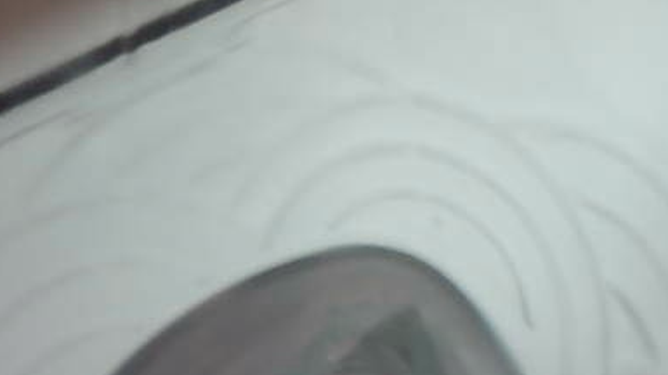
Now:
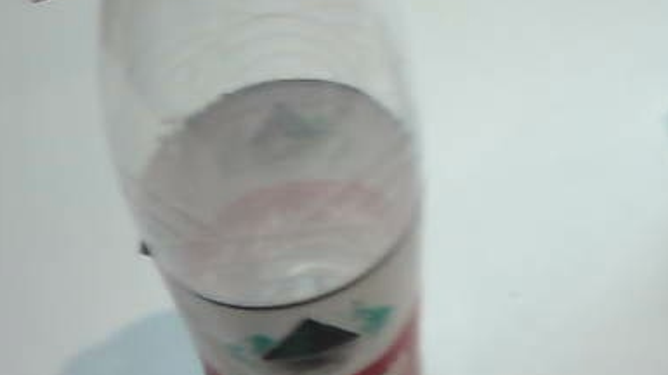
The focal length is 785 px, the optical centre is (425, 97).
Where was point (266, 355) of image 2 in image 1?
out of view
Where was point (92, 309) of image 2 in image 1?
out of view
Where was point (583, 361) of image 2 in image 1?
out of view
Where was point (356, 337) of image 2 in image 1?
out of view
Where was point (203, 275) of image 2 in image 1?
out of view
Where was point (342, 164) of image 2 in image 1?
out of view
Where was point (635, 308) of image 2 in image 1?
out of view
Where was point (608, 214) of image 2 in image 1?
out of view
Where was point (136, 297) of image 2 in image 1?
out of view
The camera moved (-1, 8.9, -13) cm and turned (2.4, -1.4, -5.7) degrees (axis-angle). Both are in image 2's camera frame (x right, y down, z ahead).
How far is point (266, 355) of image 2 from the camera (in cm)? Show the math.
Same point in image 1: out of view, so can't triangulate
Depth by eye ≈ 17.1 cm
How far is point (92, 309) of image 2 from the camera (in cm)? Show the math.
Same point in image 1: out of view, so can't triangulate
Depth by eye ≈ 29.5 cm
